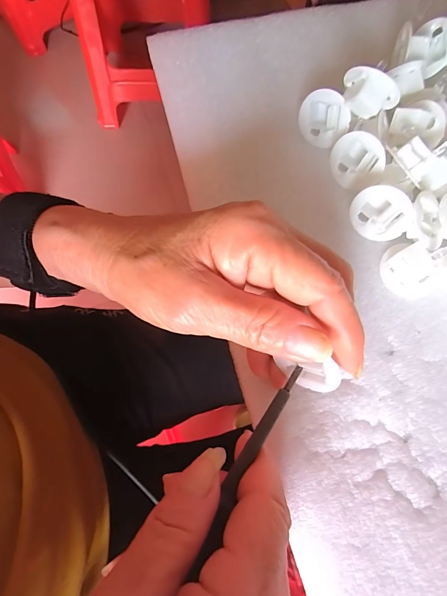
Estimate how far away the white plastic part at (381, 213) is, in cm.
19.2
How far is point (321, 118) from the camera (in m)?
0.20
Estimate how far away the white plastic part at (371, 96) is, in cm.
18.3
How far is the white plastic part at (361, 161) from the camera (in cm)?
20.0
